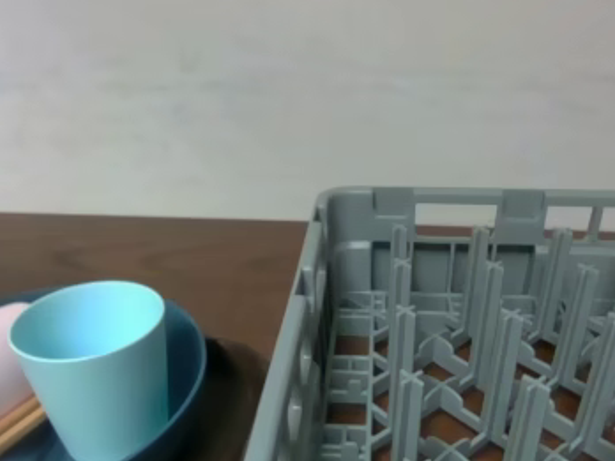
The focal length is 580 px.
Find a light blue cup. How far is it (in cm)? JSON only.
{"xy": [87, 332], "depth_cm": 31.3}
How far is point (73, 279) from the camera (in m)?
0.515
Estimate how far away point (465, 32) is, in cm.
51.3
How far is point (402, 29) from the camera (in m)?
0.516
